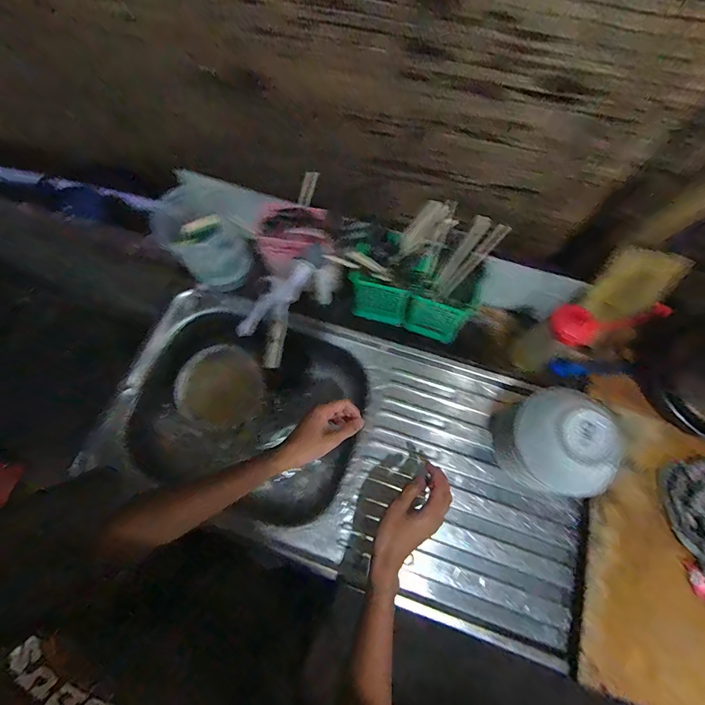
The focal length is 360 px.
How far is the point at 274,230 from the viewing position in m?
0.627

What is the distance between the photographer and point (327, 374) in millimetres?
847

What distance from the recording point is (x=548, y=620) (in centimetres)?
56.7

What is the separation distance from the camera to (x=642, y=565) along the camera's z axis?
568 millimetres

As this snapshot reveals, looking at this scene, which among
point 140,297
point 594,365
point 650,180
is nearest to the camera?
point 650,180

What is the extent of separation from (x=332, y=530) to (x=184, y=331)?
1.658ft

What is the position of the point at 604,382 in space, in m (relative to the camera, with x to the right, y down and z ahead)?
(0.475, 0.057, 0.688)

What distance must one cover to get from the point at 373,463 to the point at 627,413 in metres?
0.468

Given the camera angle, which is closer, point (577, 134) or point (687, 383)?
point (577, 134)

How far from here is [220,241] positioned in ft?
2.372

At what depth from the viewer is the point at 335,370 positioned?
2.771 ft

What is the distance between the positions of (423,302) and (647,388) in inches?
16.94

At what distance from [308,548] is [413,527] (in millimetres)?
217

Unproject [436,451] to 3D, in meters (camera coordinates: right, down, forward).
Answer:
(0.154, 0.183, 0.670)

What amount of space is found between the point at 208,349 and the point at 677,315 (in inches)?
35.28

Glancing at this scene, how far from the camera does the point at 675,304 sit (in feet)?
2.044

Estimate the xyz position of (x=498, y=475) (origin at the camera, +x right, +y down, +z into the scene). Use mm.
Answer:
(257, 216, 642)

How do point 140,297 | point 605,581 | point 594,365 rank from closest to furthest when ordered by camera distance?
1. point 605,581
2. point 594,365
3. point 140,297

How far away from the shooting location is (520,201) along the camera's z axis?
0.623 meters

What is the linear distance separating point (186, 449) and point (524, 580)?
2.193ft

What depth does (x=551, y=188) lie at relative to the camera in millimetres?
589

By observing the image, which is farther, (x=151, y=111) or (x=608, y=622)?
(x=151, y=111)
